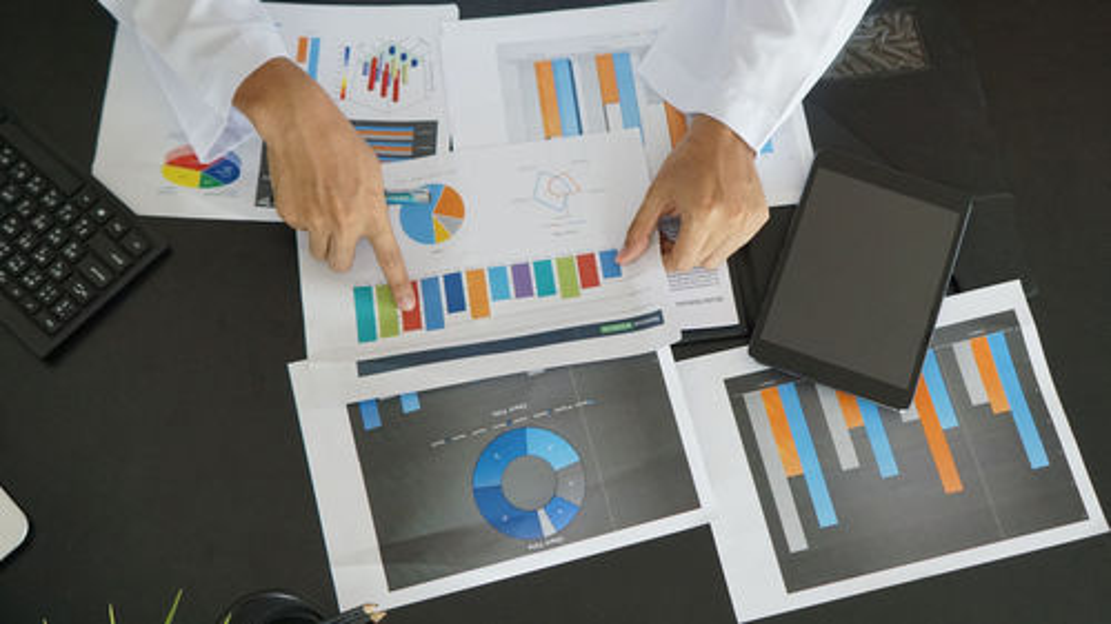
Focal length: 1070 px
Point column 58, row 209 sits 87.2 centimeters from the camera.
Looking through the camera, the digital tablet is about 88.8 centimeters away.
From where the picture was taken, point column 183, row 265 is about 88.7 centimeters away.
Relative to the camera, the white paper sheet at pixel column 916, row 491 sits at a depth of 86.3 centimeters.
